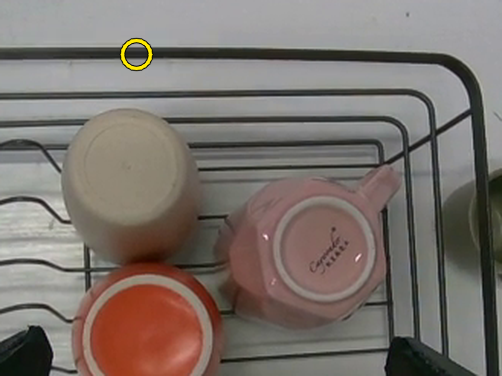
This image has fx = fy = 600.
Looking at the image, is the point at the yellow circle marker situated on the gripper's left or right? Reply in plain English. That's left.
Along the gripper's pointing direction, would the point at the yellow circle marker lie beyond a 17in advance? no
